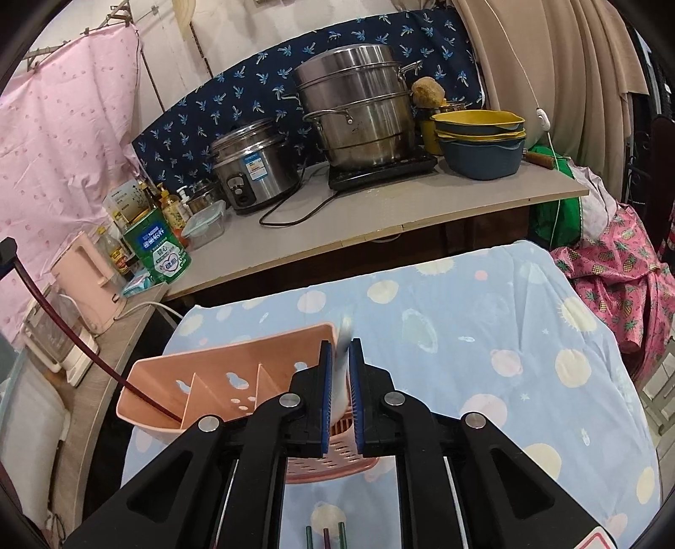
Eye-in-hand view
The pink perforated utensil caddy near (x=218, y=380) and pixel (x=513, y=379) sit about twenty-eight centimetres from each other.
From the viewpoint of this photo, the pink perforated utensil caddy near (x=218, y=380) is eighteen centimetres away.
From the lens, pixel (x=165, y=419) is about eighteen centimetres away.
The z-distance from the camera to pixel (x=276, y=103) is seventy-six centimetres.
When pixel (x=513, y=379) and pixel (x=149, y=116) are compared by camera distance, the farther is pixel (x=149, y=116).
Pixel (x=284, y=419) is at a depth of seven centimetres.
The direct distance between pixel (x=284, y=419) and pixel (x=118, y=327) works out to sixty-six centimetres.
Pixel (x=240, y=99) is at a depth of seventy-four centimetres.
